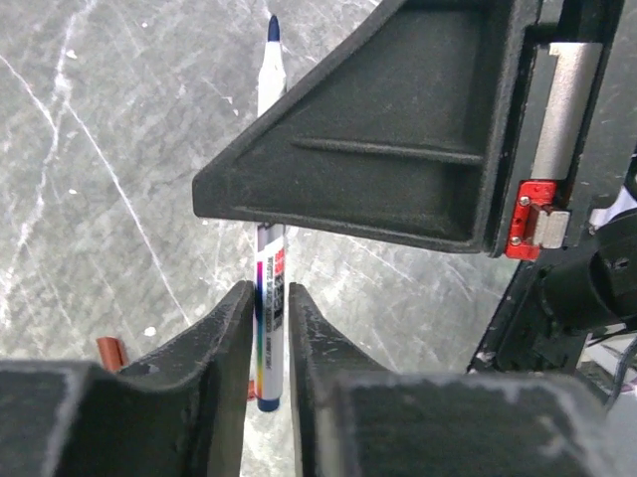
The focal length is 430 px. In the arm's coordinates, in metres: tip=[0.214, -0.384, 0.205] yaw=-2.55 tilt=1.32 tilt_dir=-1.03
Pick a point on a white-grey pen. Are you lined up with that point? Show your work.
White-grey pen: at (272, 299)
Where the gripper would land if lowered vertically: (271, 291)
Offset right in the picture ≈ -0.002 m
Offset up in the picture ≈ -0.006 m
Picture right, in the arm's axes = (cos(yaw), sin(yaw)) = (cos(-2.55), sin(-2.55)) = (-0.830, -0.558)
Picture up, in the arm's axes = (-sin(yaw), cos(yaw)) = (0.558, -0.830)
Move = offset right × picture right + offset up × picture up = -0.002 × (-0.830, -0.558) + (-0.006) × (0.558, -0.830) = (-0.002, 0.006) m
Target = tip + move = (0.214, -0.384) + (-0.002, 0.006) = (0.212, -0.378) m
Distance to move = √((-0.002)² + 0.006²) = 0.006 m
Lined up (within 0.02 m)? 0.006 < 0.02, so yes
